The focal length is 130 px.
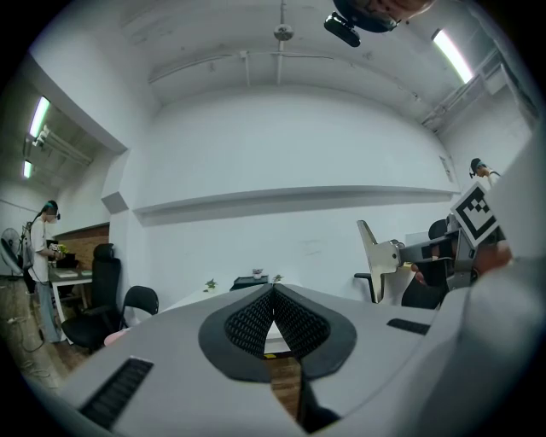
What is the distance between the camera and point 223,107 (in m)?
1.140

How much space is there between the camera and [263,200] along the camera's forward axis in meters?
1.120

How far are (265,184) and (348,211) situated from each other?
2.680 ft

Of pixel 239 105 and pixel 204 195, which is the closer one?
pixel 204 195

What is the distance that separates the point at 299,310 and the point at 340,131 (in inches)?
61.94

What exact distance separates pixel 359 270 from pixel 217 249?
129.3cm

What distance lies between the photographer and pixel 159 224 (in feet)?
3.428

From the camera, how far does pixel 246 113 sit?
1120mm

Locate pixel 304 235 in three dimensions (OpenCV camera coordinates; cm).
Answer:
(26.6, 14.2, 107.0)

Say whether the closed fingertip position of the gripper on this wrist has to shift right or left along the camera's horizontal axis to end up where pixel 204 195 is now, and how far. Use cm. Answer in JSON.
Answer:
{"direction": "left", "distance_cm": 55.1}

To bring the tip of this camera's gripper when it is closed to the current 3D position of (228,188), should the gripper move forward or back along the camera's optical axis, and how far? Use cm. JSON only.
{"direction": "forward", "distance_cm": 84.5}

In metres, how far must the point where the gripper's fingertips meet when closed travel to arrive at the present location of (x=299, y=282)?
1.024

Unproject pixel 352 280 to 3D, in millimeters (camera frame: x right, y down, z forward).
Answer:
(734, 562, 1007)

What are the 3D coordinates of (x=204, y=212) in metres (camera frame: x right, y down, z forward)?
(-0.619, -0.058, 1.082)

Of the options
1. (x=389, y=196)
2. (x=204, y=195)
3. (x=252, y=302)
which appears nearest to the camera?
(x=252, y=302)

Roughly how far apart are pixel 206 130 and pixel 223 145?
13.10 inches

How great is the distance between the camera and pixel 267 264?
40.01 inches

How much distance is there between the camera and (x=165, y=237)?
3.362 ft

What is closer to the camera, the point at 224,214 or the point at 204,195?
the point at 204,195

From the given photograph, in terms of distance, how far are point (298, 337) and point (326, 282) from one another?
113.0 cm

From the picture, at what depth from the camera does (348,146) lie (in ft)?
3.492

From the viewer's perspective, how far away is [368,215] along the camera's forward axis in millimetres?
1127

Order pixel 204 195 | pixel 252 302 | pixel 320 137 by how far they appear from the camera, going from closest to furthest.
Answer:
pixel 252 302, pixel 204 195, pixel 320 137

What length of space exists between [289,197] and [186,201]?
2.948 ft

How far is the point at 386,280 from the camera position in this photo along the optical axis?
0.587 feet

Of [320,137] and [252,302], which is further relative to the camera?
[320,137]

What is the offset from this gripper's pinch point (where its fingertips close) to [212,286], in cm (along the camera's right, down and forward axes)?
(-45.3, 43.8, 71.9)
